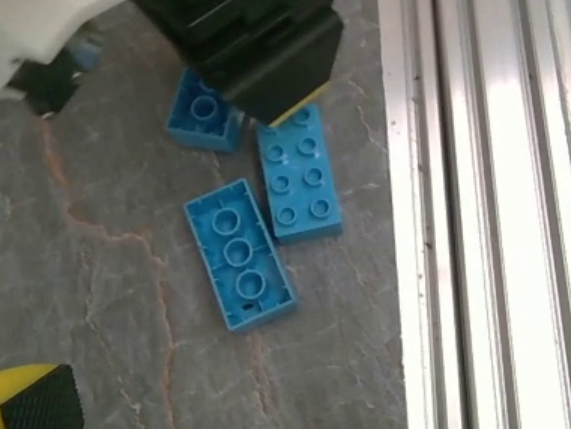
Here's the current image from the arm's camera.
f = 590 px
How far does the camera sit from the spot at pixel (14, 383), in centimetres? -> Approximately 8.6cm
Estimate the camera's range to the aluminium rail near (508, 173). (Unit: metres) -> Approximately 0.288m
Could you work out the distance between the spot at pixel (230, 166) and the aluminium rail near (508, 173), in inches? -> Approximately 5.6in
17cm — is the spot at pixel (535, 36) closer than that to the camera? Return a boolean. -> False
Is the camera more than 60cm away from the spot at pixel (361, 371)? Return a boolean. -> False
